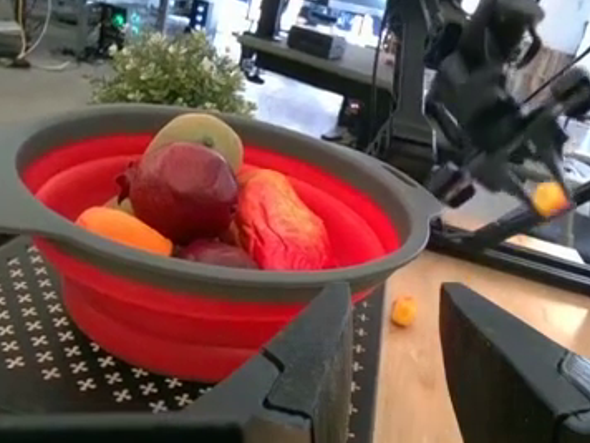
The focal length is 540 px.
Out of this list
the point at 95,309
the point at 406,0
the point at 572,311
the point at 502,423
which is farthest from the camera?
the point at 406,0

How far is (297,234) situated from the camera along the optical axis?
26.9 cm

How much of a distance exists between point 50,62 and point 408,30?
390.6 centimetres

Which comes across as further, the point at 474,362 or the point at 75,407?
the point at 75,407

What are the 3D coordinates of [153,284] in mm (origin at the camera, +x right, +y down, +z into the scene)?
(-47, 21, 187)

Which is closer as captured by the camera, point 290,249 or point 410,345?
point 290,249

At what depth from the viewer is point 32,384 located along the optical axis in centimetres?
22.7

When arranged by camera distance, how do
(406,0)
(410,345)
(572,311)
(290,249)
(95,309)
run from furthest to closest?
(406,0) > (572,311) > (410,345) > (290,249) > (95,309)

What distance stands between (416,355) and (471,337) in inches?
18.40

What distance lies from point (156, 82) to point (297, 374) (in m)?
0.56

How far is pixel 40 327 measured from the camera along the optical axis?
0.26 metres

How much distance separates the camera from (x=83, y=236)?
0.595ft

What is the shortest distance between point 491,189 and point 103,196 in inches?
14.29

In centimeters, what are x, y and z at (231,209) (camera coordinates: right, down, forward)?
(-2.8, -0.5, 24.8)

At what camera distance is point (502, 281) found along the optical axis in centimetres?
72.1

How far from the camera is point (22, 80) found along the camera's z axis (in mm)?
3538

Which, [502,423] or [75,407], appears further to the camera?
[75,407]

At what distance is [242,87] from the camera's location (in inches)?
25.03

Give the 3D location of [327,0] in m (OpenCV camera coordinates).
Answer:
(0.068, -0.459, 1.104)

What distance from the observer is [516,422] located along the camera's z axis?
2.70 inches

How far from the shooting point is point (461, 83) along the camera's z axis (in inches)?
20.71

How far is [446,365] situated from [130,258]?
0.11m

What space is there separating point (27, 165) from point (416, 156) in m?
0.56
